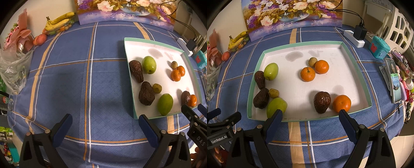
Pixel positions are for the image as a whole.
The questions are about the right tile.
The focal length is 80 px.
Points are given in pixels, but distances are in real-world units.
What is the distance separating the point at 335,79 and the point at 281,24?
0.417 metres

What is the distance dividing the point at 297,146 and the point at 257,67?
238 millimetres

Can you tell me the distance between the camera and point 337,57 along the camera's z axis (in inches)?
9.03

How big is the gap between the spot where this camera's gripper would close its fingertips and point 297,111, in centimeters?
4.7

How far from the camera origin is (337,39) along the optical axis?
28.0 cm

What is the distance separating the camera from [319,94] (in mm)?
152

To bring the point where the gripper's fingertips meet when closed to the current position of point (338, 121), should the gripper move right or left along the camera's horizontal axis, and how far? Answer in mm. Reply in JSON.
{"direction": "right", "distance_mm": 59}

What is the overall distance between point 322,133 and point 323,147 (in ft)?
0.105

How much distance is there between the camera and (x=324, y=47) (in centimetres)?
24.5

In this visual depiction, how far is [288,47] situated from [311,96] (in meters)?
0.181

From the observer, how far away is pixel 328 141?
134 mm

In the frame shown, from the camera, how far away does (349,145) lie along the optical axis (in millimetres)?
124

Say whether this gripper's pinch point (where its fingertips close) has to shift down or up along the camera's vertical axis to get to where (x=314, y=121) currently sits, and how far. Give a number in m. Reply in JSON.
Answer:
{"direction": "down", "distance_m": 0.031}

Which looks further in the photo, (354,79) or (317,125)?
(354,79)

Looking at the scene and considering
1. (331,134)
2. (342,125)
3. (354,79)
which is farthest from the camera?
(354,79)

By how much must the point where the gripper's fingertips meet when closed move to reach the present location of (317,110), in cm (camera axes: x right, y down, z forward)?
(1.3, 0.7, 2.3)

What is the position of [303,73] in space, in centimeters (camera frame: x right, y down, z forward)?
(-1.6, -3.4, 17.5)

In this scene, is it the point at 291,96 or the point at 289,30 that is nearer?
the point at 291,96

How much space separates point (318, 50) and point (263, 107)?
23.6 centimetres

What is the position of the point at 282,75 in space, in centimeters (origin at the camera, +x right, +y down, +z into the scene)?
(-7.6, -3.5, 20.5)

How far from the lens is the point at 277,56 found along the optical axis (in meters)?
0.241

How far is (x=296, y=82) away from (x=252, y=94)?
12.5cm

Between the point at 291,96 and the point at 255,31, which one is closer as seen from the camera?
the point at 291,96

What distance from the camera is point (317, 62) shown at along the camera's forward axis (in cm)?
18.6

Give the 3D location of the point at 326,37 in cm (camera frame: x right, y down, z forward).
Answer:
(6.9, -22.3, 28.5)

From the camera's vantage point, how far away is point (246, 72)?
225 millimetres

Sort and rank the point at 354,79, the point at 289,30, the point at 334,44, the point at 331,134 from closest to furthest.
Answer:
the point at 331,134 < the point at 354,79 < the point at 334,44 < the point at 289,30
